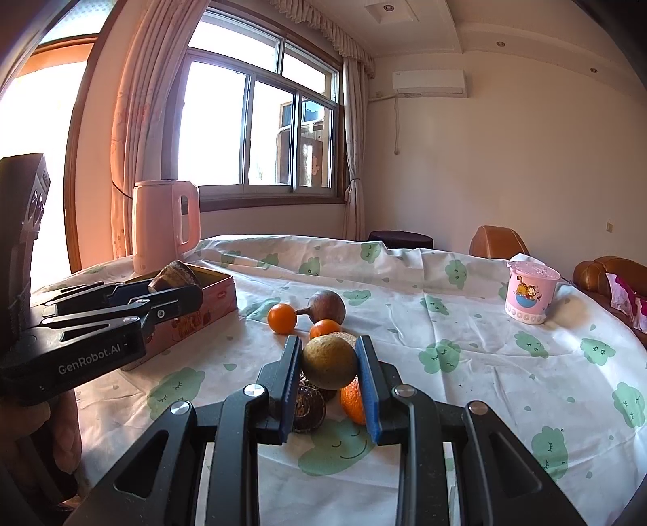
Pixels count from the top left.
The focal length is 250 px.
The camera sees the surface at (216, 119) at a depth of 48.3 inches.
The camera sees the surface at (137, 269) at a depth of 18.0 inches.
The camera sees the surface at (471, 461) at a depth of 1.7 inches.
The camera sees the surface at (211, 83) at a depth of 42.6 inches.
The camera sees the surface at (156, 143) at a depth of 33.7 inches.
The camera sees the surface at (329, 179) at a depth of 90.9 inches.
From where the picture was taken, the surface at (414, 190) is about 91.5 inches away.
